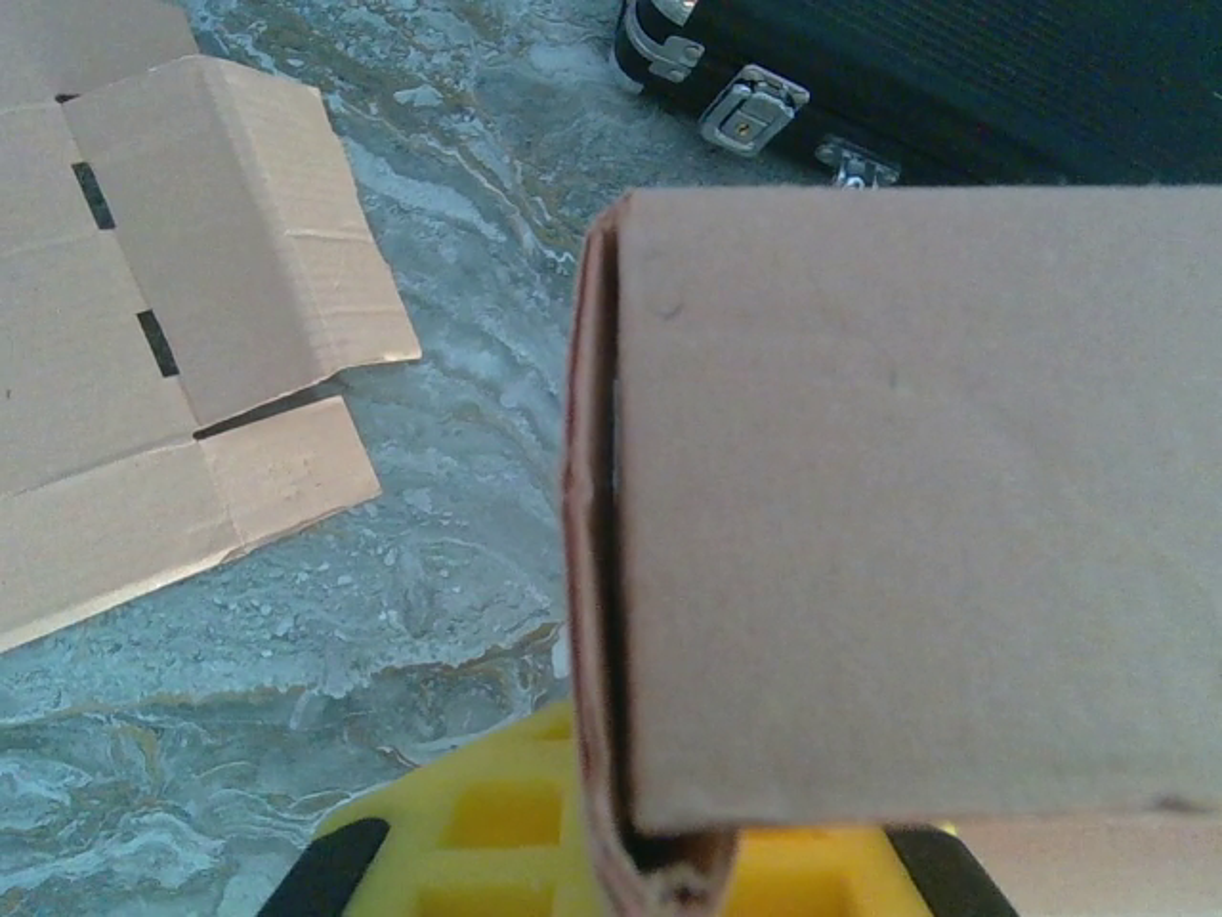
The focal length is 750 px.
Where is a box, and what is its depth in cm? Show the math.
Position in the image: (892, 469)
Opposite edges: (892, 191), (892, 820)
Apparent size = 820 - 191 = 629 px
Physical size ≈ 4.5 cm
Depth = focal length · physical size / apparent size = 750 · 4.5 / 629 = 5.4 cm
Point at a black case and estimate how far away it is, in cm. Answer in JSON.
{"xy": [902, 90], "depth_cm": 25.8}
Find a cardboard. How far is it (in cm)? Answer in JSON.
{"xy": [231, 249], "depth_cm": 21.5}
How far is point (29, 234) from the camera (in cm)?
20.6
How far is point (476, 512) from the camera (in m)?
0.257
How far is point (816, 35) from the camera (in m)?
0.246
